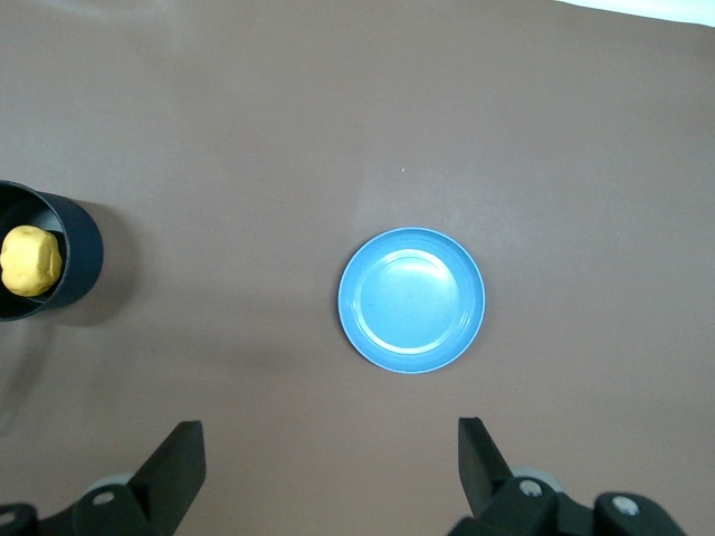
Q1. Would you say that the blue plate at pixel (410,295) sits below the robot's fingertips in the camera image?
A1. no

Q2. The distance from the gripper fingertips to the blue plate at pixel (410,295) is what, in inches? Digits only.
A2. 17.4

